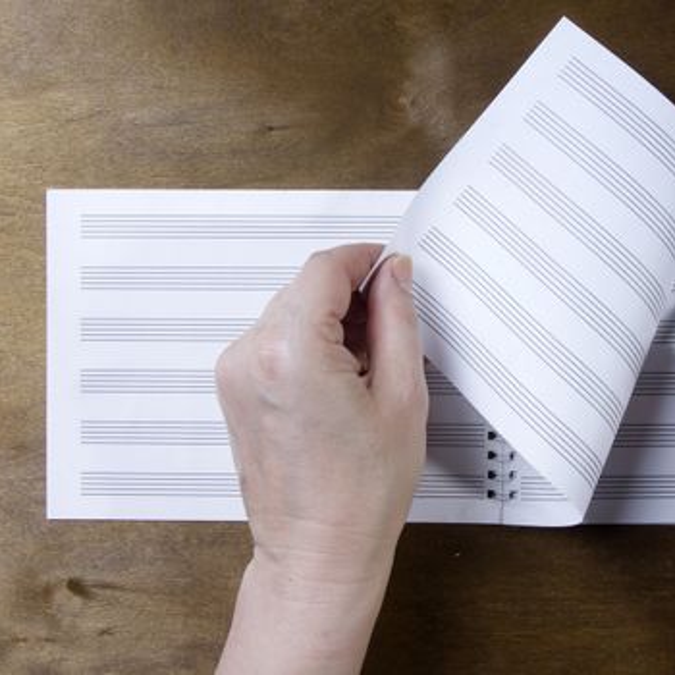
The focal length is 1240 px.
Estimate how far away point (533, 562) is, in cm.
59.9
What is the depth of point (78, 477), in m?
0.60
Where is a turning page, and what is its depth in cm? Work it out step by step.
Pixel: (558, 255)
Opposite edges: (535, 517), (589, 39)
Span in the image = sqrt((589 - 535)^2 + (517 - 39)^2) = 481 px
Physical span: about 21.6 cm
Distance = focal length * physical span / span in the image = 1240 * 21.6 / 481 = 55.7 cm
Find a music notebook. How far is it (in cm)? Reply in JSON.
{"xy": [510, 313], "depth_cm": 55.0}
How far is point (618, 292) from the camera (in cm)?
55.5
